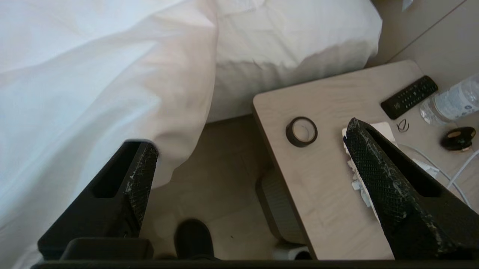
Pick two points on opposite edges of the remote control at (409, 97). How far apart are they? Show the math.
Real size ≈ 4.5 cm
Endpoints: (403, 88), (415, 105)
Apparent size = √((415 − 403)² + (105 − 88)²) = 21 px
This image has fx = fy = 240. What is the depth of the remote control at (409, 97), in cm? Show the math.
Depth = focal length × real size ÷ apparent size = 240 × 4.5 ÷ 21 = 51.4 cm
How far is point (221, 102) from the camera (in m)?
0.522
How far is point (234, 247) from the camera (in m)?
0.863
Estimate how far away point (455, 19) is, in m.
0.498
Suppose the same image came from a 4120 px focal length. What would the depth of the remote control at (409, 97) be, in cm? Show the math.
Depth = focal length × real size ÷ apparent size = 4120 × 4.5 ÷ 21 = 882.9 cm
